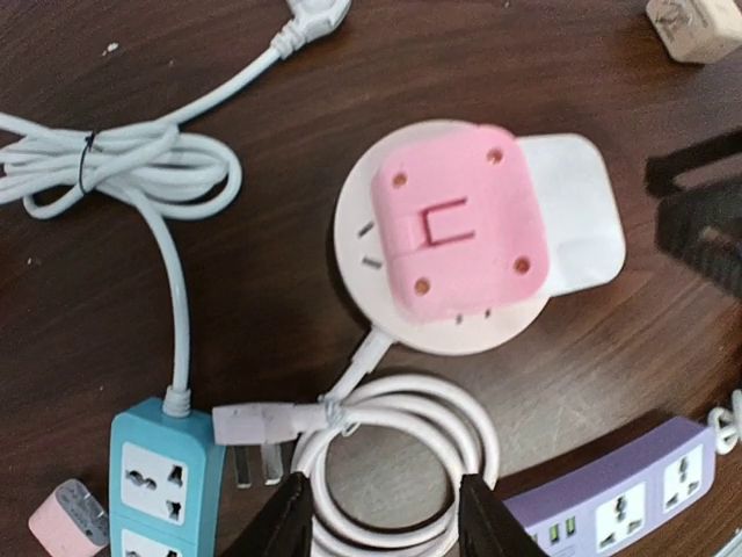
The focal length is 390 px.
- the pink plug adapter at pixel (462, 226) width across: 2.3 inches
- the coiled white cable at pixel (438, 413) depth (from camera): 6.9 inches
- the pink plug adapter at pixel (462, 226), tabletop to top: 2.5 inches
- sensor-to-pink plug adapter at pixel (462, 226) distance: 5.2 inches
